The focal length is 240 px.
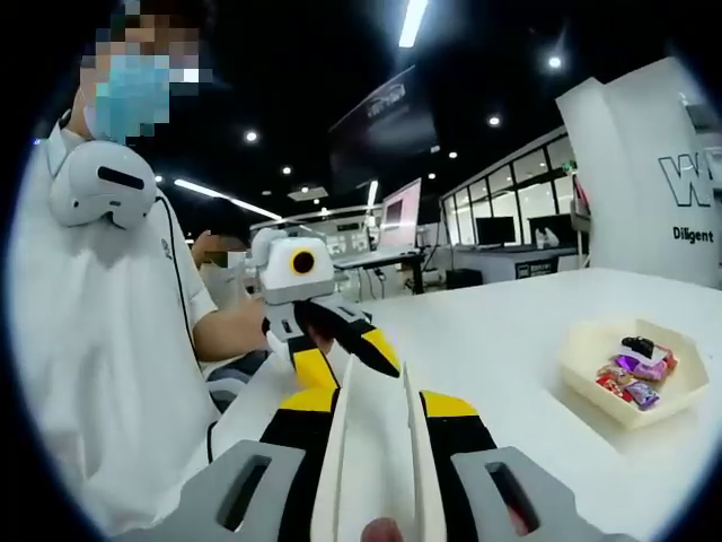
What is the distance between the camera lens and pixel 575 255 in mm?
1849

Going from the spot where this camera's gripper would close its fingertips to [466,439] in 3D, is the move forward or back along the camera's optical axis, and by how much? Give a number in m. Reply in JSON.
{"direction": "back", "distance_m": 0.065}

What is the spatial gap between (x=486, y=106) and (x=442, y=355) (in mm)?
3814

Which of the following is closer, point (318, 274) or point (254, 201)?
point (318, 274)

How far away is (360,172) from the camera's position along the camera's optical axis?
35.06 inches

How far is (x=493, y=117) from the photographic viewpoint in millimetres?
2800

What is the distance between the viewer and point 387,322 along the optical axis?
50.0cm

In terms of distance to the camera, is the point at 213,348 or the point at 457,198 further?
the point at 457,198

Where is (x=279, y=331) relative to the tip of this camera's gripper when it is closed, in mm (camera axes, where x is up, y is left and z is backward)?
(11, 98, -74)

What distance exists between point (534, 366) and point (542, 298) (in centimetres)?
34.0

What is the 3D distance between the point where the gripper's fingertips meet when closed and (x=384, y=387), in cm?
14.2

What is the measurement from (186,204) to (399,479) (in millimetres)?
5221

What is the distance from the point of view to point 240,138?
2.535 m

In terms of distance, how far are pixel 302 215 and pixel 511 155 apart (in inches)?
190.27

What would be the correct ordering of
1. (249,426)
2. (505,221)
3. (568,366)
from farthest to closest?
1. (505,221)
2. (249,426)
3. (568,366)

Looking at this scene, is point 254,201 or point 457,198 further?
point 457,198

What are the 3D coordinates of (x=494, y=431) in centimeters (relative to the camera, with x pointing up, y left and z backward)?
(-12.4, -9.9, -15.2)

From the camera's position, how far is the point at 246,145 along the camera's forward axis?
2758 millimetres

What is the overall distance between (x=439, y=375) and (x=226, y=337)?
323mm

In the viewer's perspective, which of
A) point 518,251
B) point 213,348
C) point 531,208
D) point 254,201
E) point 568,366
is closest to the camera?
point 568,366

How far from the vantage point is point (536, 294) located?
0.533 metres

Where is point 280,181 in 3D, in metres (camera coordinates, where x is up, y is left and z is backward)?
(2.083, 1.952, -4.332)

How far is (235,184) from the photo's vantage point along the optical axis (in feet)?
12.533

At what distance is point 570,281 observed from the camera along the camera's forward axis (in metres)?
0.585

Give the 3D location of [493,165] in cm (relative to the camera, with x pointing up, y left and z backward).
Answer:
(259.2, -262.3, -437.1)

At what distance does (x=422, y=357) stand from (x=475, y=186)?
6.055 m

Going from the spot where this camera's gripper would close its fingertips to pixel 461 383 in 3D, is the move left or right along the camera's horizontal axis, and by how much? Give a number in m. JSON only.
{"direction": "right", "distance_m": 0.086}
